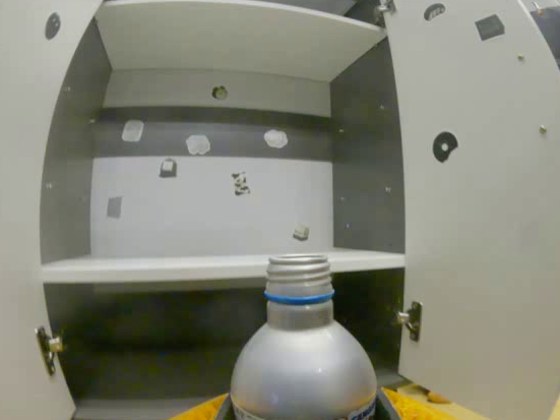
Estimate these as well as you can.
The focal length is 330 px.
Distance of the open cabinet at (214,266) from the lens? Tell me briefly.
Answer: 12.7 in, roughly.
From this vantage point, how far off is the silver bottle at (303,409)? Answer in a sentence.
Answer: I'd say 3.6 in.
What depth does the camera see the surface at (157,137) at? Answer in a sentence.
Answer: I'd say 23.0 in.
Is the surface at (512,57) more distant from the camera than 22 in?
Answer: Nope.
